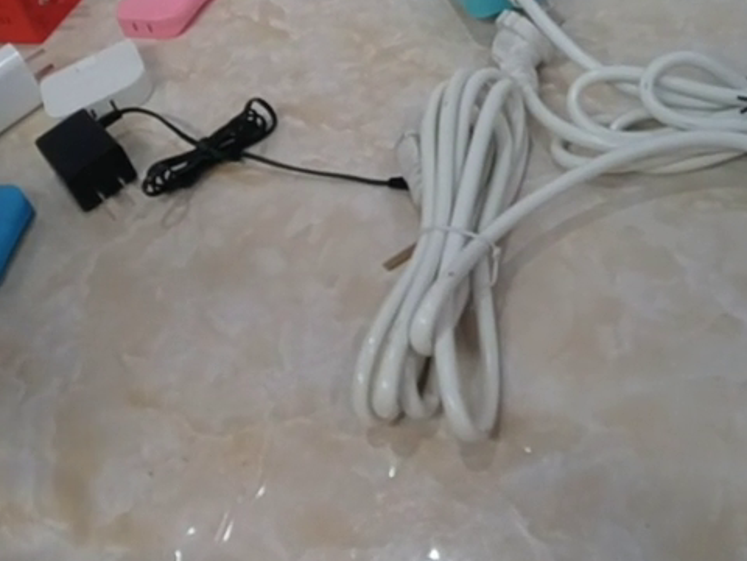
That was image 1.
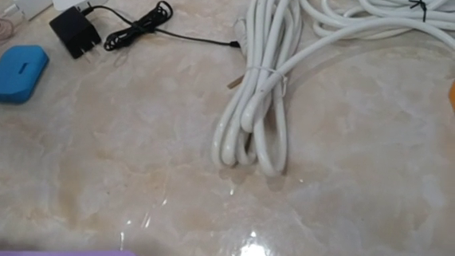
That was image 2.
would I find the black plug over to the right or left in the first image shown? left
